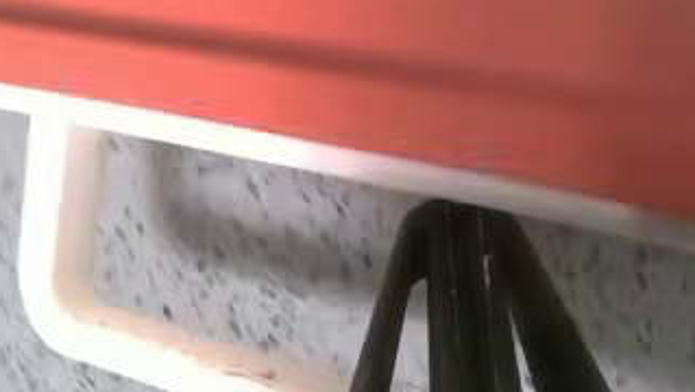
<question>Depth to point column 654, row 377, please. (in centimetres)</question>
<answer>The depth is 14.3cm.</answer>
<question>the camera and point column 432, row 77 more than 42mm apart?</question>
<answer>yes</answer>
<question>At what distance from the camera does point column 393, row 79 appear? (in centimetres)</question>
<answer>Its depth is about 8.3cm.</answer>
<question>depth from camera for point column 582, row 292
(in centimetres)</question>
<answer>Looks like 14.8cm.</answer>
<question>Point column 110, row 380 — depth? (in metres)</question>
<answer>I'd say 0.199m.</answer>
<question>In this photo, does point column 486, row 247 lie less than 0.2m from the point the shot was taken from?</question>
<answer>yes</answer>
